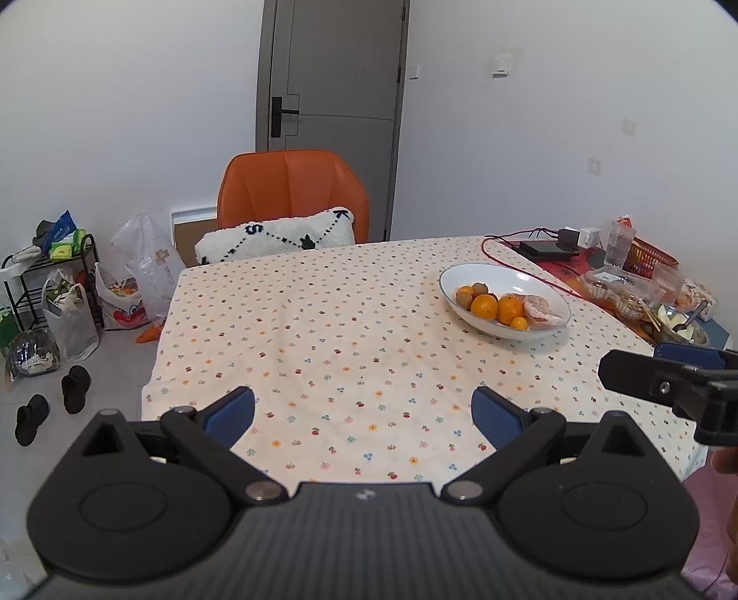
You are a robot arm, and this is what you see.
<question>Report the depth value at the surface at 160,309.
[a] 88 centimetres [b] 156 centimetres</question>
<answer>b</answer>
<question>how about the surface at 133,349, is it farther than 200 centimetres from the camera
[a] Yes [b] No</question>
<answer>b</answer>
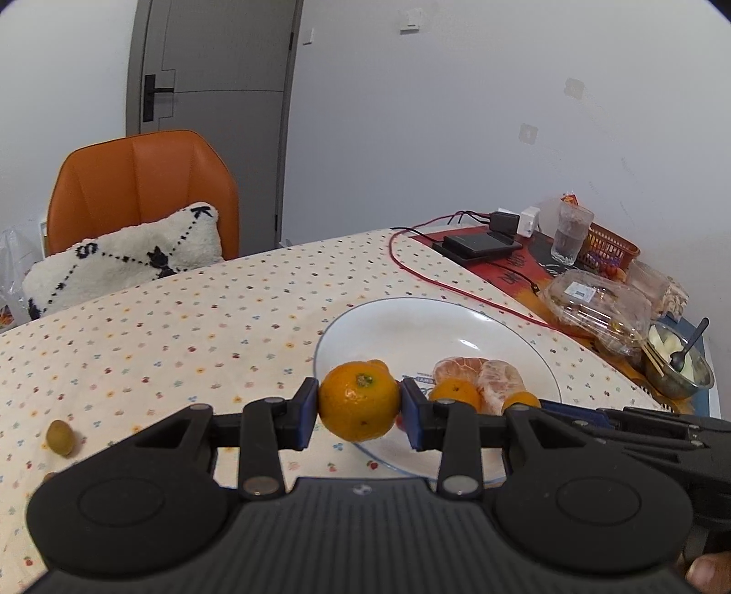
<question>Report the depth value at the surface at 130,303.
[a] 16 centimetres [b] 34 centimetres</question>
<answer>b</answer>
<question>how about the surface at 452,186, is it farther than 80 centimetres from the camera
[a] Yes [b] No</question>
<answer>a</answer>
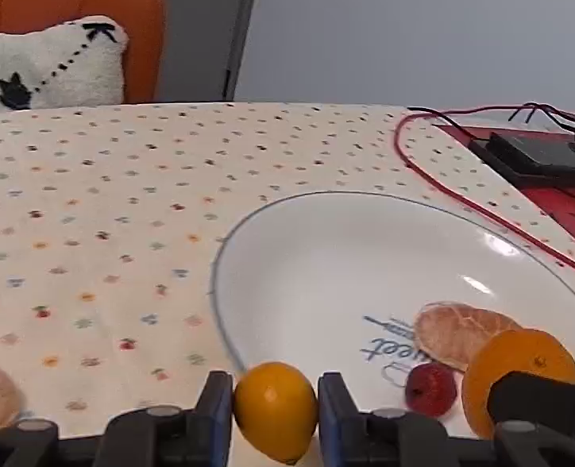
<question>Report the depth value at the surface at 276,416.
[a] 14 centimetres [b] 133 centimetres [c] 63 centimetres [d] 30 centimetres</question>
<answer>a</answer>
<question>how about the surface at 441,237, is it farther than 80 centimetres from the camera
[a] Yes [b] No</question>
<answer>b</answer>
